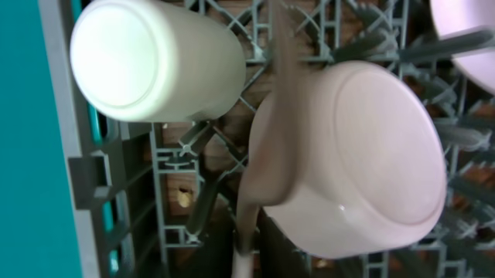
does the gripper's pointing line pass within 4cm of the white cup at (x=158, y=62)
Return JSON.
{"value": false}
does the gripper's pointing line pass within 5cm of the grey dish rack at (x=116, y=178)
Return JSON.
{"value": false}
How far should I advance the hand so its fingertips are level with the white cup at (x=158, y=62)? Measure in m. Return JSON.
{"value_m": 0.038}
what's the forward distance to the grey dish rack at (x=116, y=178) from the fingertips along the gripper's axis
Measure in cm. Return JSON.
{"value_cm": 5.9}
